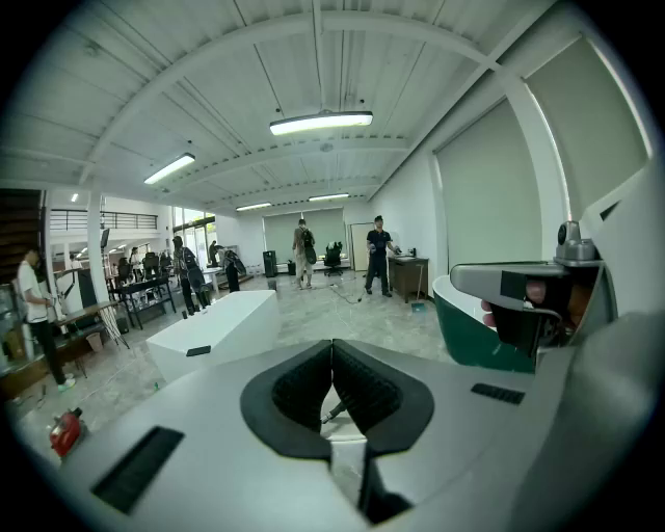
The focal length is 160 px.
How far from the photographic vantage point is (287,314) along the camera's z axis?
2.712m

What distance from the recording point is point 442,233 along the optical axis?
232.3 centimetres

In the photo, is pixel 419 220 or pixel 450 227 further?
pixel 419 220

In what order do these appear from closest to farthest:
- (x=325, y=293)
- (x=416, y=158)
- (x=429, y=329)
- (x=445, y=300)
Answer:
(x=445, y=300)
(x=429, y=329)
(x=416, y=158)
(x=325, y=293)

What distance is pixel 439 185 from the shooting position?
2.216 metres

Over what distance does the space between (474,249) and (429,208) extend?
105.9cm

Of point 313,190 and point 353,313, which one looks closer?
point 353,313

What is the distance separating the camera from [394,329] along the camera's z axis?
192.8 centimetres

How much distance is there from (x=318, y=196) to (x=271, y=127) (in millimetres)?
3328

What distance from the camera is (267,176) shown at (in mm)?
3446

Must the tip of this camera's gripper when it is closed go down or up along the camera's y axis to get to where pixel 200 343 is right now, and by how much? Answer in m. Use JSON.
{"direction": "down", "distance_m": 0.552}

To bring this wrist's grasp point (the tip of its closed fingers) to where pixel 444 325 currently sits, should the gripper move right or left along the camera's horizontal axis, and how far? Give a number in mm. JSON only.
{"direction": "right", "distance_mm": 1157}

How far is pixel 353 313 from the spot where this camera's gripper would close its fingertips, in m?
2.624

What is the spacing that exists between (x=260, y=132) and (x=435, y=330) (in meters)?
3.771

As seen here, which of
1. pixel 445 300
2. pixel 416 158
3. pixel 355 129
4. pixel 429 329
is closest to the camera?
pixel 445 300

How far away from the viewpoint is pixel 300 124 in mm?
1487

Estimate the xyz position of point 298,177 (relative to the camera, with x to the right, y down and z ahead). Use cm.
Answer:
(-85.6, -224.6, 381.8)

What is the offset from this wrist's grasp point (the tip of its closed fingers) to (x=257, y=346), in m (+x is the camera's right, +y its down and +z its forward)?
(-0.793, 0.846, 1.353)

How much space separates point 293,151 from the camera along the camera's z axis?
2.338m

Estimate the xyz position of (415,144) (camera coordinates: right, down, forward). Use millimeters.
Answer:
(1492, -2087, 2220)

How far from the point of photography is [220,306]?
166.3 cm

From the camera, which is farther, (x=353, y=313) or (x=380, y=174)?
(x=380, y=174)

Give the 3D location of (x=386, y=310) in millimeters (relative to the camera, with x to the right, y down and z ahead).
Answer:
(936, 825, 2543)

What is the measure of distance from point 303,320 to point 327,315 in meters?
0.411

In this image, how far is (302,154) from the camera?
93.04 inches

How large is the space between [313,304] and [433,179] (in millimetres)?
3224

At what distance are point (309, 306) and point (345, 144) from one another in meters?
3.064
